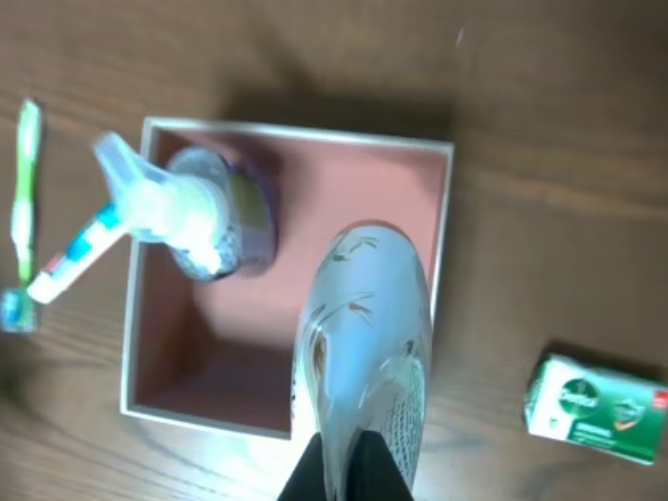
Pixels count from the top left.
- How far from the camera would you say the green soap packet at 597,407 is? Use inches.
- Depth: 14.0 inches.
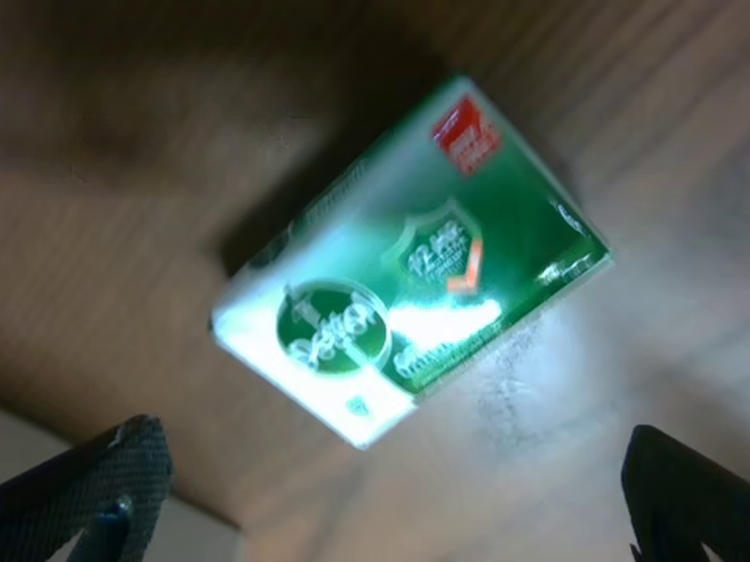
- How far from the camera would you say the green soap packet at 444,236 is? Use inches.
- Depth: 4.3 inches.
